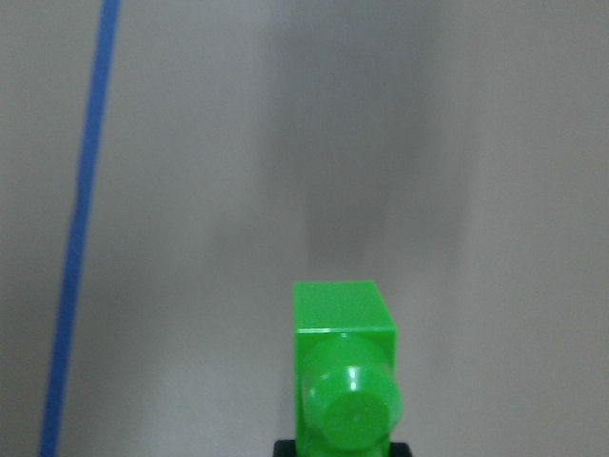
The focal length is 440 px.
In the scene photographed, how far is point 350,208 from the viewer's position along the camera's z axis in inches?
10.75

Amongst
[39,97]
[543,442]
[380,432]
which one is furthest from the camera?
[543,442]

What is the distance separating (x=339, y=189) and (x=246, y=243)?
0.216ft

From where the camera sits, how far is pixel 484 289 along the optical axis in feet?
0.910

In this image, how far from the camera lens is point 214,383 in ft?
0.897

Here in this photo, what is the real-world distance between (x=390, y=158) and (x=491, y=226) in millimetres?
77

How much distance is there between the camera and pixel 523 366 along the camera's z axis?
28.1 cm

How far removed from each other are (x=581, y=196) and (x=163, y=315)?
10.80 inches

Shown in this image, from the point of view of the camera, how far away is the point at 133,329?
0.269 metres

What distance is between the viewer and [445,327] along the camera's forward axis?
27.6cm

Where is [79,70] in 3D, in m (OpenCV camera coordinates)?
(-0.135, -0.093, 0.263)

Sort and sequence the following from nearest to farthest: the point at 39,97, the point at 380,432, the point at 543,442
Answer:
the point at 380,432 < the point at 39,97 < the point at 543,442

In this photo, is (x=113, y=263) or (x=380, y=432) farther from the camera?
(x=113, y=263)

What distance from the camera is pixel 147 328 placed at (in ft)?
0.883

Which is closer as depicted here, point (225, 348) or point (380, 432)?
point (380, 432)

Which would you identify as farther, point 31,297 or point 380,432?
point 31,297

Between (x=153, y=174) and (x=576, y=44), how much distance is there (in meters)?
0.278

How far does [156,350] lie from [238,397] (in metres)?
0.058

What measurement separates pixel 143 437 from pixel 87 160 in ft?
0.567

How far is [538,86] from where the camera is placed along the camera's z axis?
0.278 metres

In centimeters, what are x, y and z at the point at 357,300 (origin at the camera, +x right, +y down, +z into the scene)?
(1.7, 2.4, 14.2)

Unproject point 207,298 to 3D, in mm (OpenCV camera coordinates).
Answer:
(-60, 44, 271)

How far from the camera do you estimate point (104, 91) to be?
264 millimetres
